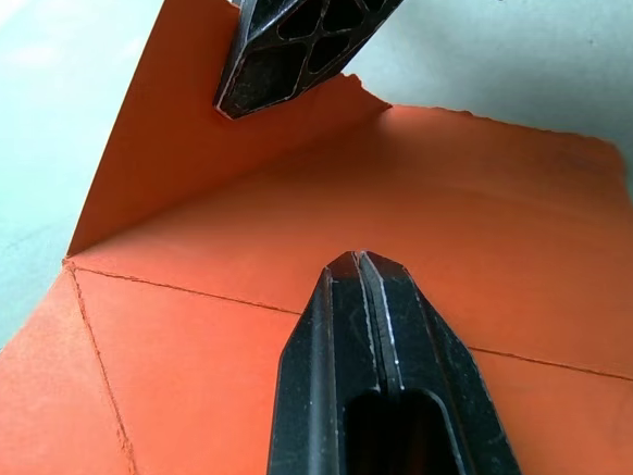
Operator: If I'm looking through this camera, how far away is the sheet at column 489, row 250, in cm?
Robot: 11 cm.
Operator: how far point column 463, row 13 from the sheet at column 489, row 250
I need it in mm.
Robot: 104 mm.
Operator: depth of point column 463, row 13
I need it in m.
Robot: 0.16 m.
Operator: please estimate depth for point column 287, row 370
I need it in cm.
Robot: 6 cm.
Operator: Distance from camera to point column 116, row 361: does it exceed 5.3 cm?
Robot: Yes.
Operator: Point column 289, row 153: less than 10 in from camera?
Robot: Yes.
